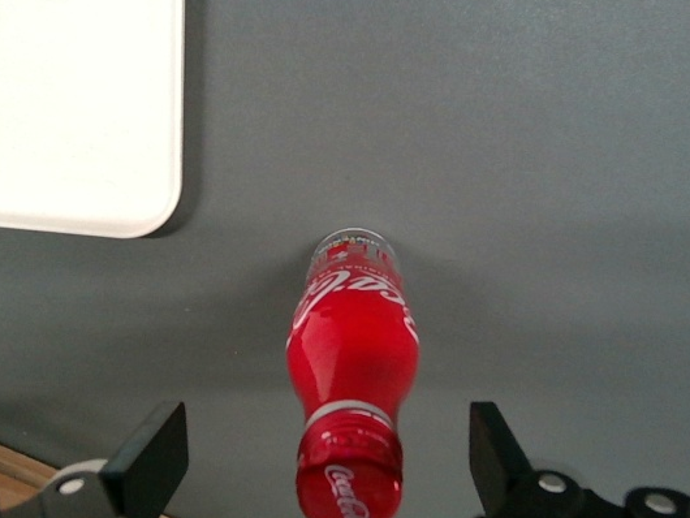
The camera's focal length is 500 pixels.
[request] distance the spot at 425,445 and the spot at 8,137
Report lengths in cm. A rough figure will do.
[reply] approx. 31cm
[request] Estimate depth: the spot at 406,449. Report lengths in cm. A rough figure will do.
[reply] approx. 33cm
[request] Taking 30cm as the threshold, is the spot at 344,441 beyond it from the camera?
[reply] no
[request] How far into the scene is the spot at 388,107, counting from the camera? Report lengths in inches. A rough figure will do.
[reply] approx. 11in
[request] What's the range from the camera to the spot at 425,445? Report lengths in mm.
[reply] approx. 331mm
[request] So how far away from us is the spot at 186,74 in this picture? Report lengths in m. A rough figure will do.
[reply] approx. 0.27m
